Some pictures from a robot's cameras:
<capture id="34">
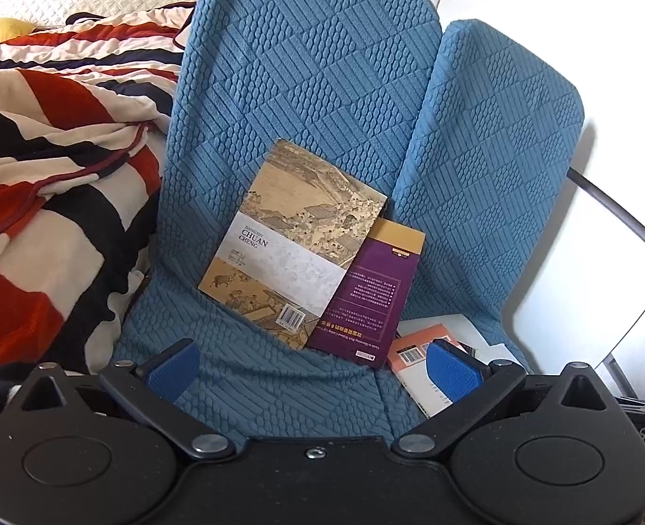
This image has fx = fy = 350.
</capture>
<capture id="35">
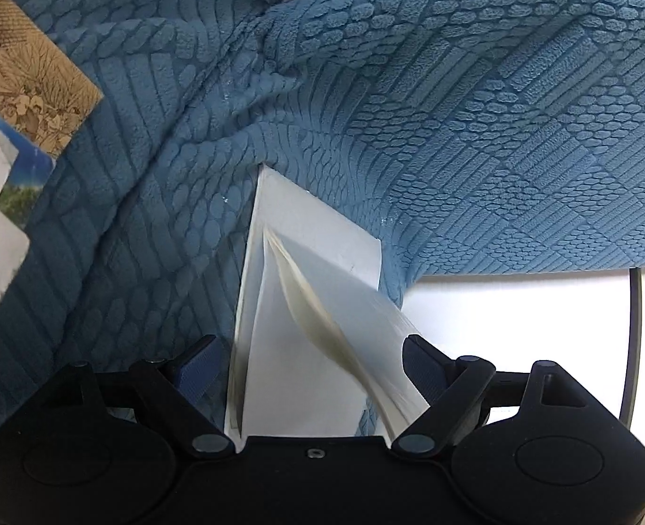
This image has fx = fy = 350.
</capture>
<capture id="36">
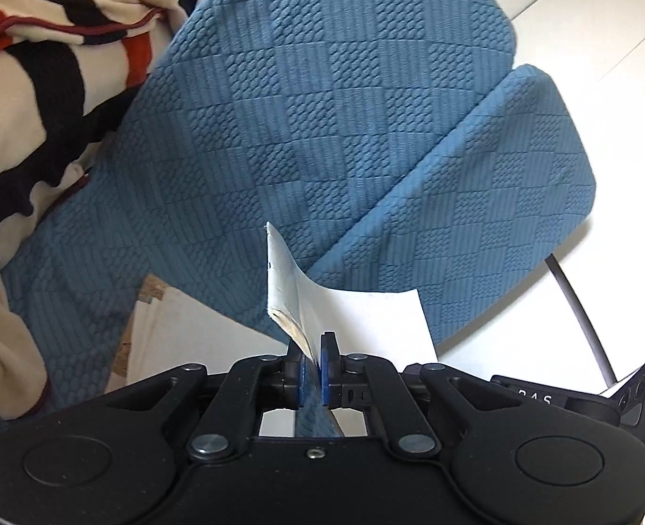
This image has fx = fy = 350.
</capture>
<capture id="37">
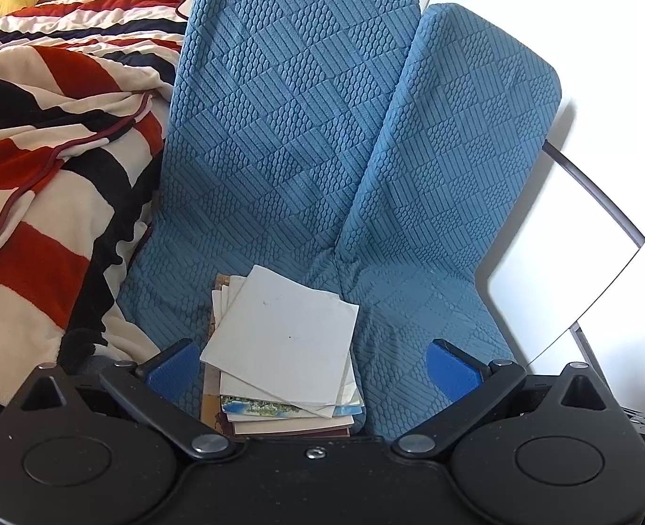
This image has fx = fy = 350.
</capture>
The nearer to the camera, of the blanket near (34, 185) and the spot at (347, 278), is the blanket near (34, 185).
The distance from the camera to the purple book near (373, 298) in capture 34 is 507 mm.
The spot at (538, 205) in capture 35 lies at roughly 273 mm from the camera.
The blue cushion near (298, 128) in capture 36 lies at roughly 433 mm from the camera.
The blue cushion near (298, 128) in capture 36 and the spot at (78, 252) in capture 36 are 310 mm apart.
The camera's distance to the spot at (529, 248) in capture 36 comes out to 584 mm.
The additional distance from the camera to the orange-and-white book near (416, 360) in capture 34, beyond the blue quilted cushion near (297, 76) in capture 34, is 87 mm.
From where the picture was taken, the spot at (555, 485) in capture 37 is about 42 mm away.
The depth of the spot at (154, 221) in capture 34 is 563 mm.
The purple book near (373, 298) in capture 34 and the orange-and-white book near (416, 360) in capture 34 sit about 131 mm from each other.
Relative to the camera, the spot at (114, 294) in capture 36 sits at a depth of 335 mm.
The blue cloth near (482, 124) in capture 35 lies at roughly 207 mm from the camera.
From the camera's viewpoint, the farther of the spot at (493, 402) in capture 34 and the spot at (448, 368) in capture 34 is the spot at (448, 368) in capture 34.
